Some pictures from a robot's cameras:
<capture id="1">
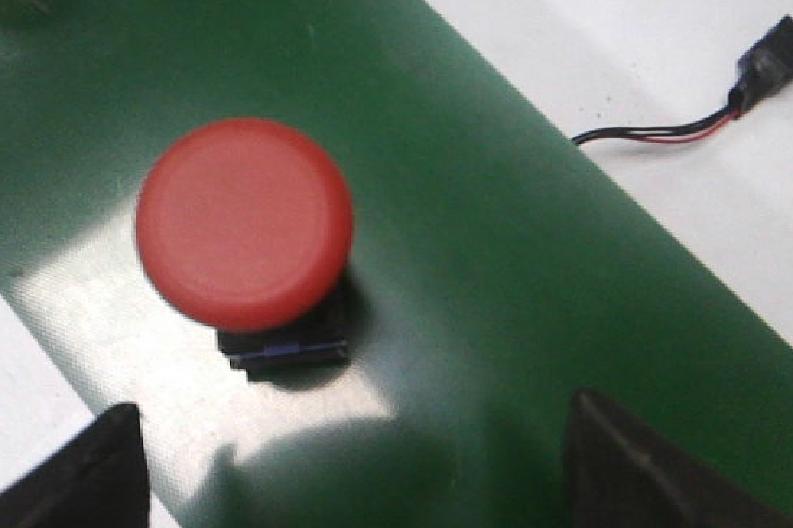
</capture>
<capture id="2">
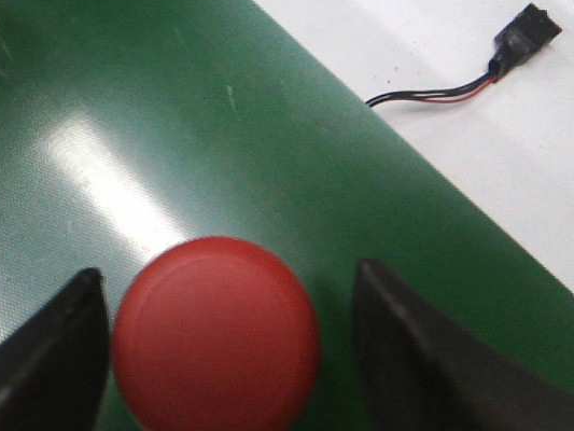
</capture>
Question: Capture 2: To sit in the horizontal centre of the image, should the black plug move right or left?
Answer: Left.

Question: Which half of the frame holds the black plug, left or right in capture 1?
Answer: Right.

